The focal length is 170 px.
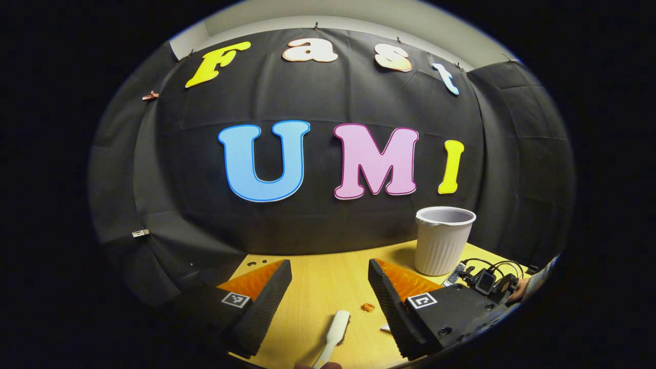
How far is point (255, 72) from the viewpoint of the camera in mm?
418

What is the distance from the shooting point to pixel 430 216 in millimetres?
535

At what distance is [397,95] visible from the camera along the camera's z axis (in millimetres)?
530

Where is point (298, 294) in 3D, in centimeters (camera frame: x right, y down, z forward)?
(-9.4, 37.1, 40.0)

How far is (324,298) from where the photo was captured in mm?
386

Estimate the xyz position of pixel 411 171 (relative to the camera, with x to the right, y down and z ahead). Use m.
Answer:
(0.339, -0.080, 0.610)

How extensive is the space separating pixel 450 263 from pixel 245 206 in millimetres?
770

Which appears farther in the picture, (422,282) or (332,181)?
(332,181)

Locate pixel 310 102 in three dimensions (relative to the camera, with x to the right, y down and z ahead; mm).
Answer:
(-63, -336, 489)

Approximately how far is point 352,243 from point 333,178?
1.062ft

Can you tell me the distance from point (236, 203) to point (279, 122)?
1.175 ft

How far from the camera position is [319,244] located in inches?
24.87

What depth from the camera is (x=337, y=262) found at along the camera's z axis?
593mm

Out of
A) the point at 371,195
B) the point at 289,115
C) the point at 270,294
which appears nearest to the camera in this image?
the point at 270,294

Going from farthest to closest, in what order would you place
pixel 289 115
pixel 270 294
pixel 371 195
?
pixel 371 195
pixel 289 115
pixel 270 294

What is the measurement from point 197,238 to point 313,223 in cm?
50.7

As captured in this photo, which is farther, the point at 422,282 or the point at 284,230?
the point at 284,230

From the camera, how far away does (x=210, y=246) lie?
52.5cm

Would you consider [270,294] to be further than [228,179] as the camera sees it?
No

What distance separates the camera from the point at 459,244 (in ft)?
1.222

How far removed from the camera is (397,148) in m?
0.579

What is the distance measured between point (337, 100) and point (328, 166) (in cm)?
27.7

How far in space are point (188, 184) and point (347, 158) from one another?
2.082ft
